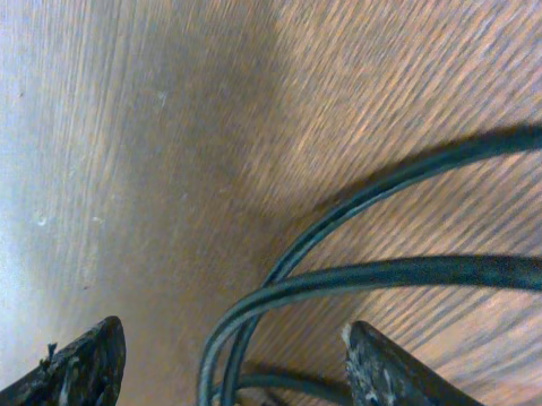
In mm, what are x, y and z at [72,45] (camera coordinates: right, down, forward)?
(-88, -70, 156)

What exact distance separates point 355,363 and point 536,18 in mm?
84

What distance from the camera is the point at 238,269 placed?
14.4 cm

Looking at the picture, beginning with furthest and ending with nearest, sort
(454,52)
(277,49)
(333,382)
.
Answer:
1. (333,382)
2. (277,49)
3. (454,52)

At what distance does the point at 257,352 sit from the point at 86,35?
152 mm

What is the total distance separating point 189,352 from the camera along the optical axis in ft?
0.580

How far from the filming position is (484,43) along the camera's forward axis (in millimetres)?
86

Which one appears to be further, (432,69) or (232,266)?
(232,266)

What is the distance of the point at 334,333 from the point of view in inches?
5.12

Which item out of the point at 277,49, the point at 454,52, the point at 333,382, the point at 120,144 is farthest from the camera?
the point at 120,144

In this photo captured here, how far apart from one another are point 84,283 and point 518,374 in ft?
0.688

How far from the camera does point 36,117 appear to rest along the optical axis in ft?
0.613

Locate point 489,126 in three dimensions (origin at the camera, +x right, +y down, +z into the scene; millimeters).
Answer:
(51, -18, 90)

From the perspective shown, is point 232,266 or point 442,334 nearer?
point 442,334

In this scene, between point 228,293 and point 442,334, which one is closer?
point 442,334

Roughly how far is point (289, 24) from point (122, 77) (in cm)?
7.7

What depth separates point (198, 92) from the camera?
12.9 centimetres

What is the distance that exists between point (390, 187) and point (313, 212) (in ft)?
0.084

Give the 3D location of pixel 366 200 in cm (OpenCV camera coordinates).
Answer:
(2.7, -0.1, 10.9)

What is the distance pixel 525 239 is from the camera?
9.3cm

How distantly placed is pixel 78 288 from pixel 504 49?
0.233 meters

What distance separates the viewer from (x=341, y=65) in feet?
0.336

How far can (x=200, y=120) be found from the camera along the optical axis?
5.21 inches
